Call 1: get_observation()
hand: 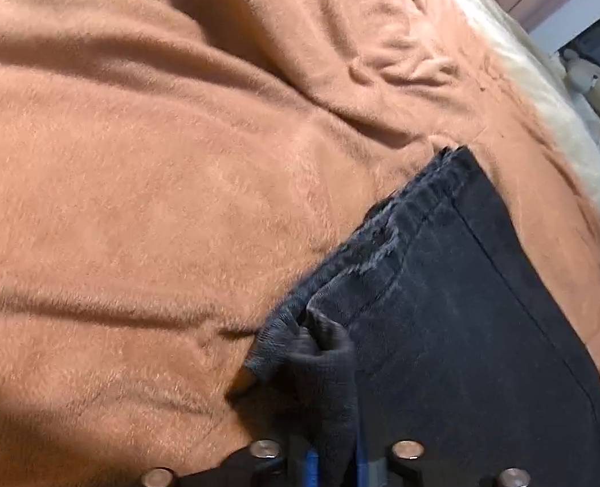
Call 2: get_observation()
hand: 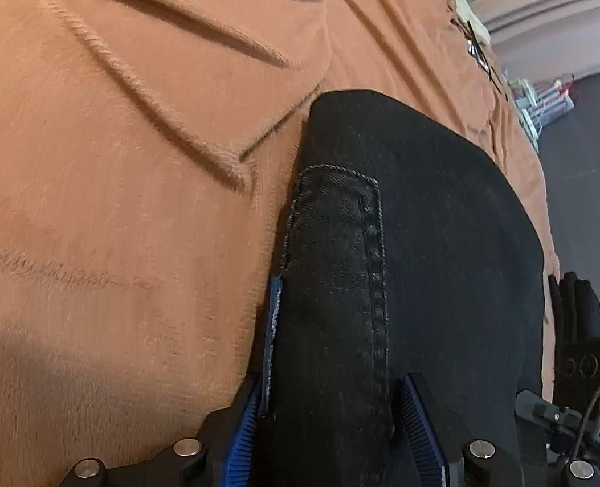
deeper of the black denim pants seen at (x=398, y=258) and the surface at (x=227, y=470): The black denim pants seen at (x=398, y=258).
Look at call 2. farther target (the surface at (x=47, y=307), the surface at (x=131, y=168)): The surface at (x=131, y=168).
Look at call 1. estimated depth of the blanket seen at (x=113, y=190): 11 cm.
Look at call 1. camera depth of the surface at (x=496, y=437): 14 cm.
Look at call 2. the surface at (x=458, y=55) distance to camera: 43 cm.
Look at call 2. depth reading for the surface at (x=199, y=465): 7 cm.
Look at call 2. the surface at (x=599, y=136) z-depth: 120 cm.
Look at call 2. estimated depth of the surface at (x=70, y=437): 6 cm.
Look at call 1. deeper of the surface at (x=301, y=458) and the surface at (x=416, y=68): The surface at (x=416, y=68).
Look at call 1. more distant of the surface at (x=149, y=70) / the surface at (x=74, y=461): The surface at (x=149, y=70).
